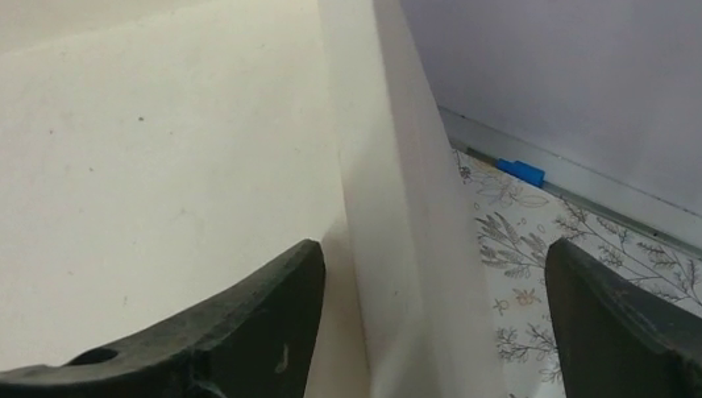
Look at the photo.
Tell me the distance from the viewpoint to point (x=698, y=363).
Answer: Approximately 6.1 cm
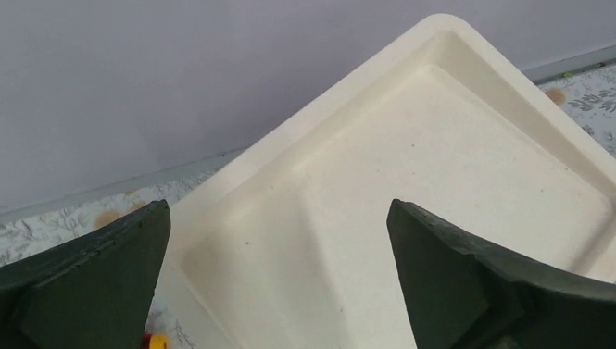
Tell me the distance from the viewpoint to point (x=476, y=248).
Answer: Approximately 9.7 cm
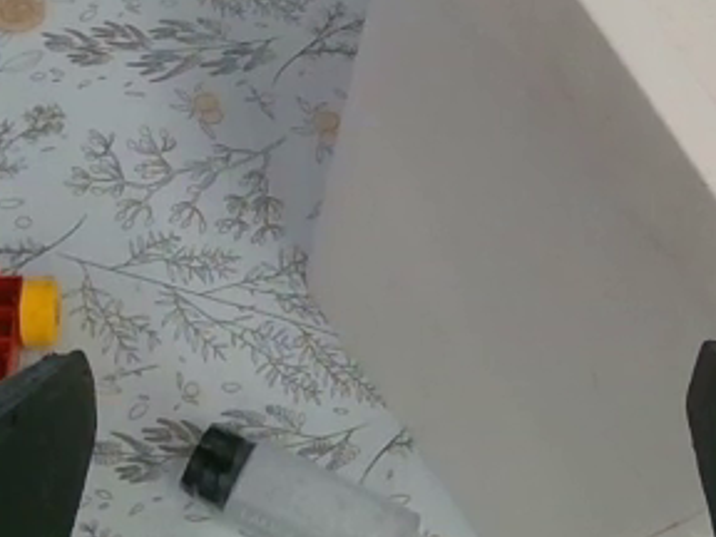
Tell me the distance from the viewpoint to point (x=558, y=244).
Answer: Approximately 28.1 cm
